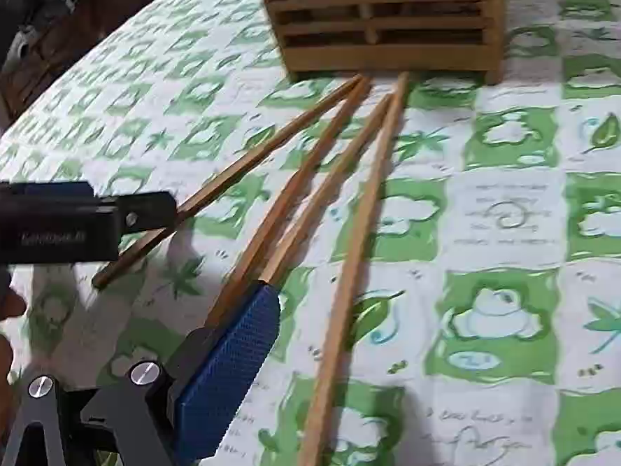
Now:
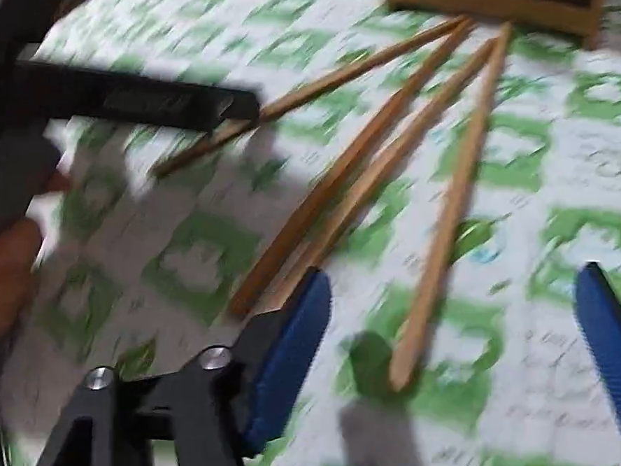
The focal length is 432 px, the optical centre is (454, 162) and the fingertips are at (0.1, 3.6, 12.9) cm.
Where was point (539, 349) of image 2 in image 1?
[440, 425]
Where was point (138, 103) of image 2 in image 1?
[47, 240]
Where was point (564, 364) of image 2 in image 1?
[465, 439]
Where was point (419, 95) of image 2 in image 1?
[319, 170]
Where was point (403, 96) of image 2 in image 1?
[303, 174]
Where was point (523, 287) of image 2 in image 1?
[421, 364]
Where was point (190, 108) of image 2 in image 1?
[89, 240]
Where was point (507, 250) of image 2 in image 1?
[404, 328]
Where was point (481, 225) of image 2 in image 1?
[379, 303]
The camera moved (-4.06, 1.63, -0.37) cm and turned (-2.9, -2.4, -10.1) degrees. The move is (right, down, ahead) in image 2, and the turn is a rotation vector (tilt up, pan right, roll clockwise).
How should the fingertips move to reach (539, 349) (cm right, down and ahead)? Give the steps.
Same point in image 1: (440, 425)
Lens distortion: too large to triangulate
Depth ≈ 12.6 cm
Right of the camera ≈ 2.7 cm
Down from the camera ≈ 5.9 cm
From the fingertips = (right, down, depth) - fingertips = (2.7, 5.9, 12.6) - (0.1, 3.6, 12.9) = (2.6, 2.3, -0.3) cm
Between the fingers? no
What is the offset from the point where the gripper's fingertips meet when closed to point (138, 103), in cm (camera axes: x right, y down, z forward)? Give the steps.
Same point in image 1: (47, 240)
Lens distortion: too large to triangulate
Depth ≈ 11.7 cm
Right of the camera ≈ -10.8 cm
Down from the camera ≈ -2.0 cm
From the fingertips = (right, down, depth) - fingertips = (-10.8, -2.0, 11.7) - (0.1, 3.6, 12.9) = (-10.9, -5.6, -1.2) cm
Between the fingers? no
